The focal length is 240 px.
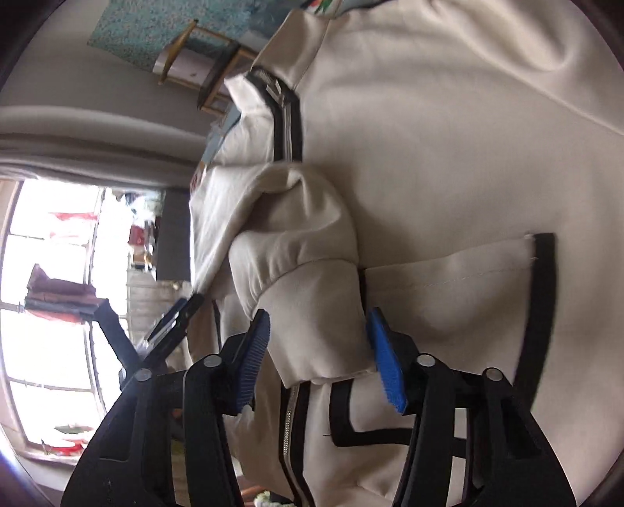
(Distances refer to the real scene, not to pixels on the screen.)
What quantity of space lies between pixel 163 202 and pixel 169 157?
17.07 inches

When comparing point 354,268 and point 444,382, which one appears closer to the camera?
point 444,382

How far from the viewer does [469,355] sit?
0.306 feet

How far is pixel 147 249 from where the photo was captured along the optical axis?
4.008ft

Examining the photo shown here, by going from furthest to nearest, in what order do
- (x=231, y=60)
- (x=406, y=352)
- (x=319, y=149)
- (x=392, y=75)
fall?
(x=231, y=60) > (x=319, y=149) > (x=392, y=75) > (x=406, y=352)

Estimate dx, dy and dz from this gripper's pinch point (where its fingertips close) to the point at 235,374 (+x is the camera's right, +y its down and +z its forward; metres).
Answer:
(-0.031, 0.006, -0.055)

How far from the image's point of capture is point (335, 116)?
18.3 cm

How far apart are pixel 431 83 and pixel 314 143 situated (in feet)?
0.38

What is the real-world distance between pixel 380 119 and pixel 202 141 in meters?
1.62

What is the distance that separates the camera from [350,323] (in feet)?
0.43

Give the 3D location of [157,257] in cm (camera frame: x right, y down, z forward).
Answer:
(-95.9, 1.1, 120.1)

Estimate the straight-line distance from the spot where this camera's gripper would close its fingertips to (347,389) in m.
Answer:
0.06

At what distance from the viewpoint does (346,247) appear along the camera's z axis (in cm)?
14.8

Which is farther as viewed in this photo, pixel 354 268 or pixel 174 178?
pixel 174 178

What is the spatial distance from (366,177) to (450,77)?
0.296ft

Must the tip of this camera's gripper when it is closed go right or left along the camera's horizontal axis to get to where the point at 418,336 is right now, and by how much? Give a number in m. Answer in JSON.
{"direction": "right", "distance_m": 0.052}

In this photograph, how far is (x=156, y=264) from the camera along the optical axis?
1203 millimetres

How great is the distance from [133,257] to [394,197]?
1.73 m

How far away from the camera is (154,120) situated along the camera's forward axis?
1.06 metres

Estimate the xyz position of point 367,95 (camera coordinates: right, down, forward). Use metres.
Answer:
(0.039, -0.127, 0.156)

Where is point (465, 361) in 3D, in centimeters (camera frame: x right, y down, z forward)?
(7.3, 5.2, 9.4)

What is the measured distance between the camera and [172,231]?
1248 mm

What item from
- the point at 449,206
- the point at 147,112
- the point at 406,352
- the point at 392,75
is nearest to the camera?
the point at 406,352

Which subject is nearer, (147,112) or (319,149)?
(319,149)

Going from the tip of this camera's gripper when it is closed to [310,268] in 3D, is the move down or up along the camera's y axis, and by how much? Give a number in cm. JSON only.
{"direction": "up", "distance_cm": 2.9}

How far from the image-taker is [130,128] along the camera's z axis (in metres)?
1.00

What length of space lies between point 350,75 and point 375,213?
14.5 centimetres
